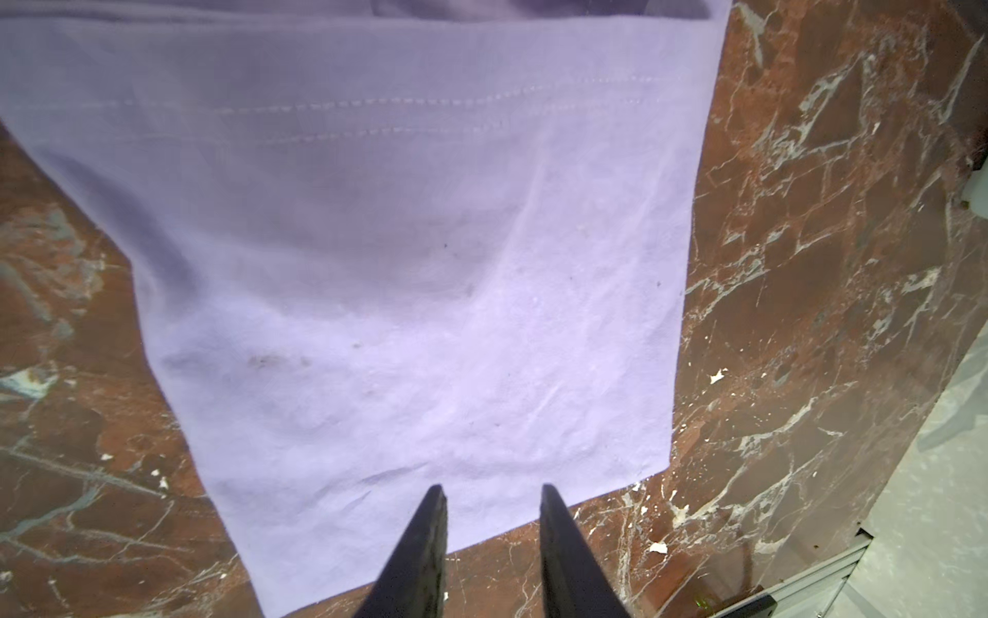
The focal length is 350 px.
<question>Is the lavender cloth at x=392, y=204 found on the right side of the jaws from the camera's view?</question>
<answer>no</answer>
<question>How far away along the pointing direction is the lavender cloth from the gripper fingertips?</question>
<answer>2.5 inches</answer>
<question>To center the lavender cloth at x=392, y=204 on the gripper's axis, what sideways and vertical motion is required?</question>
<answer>1.3 inches left, 2.5 inches up</answer>
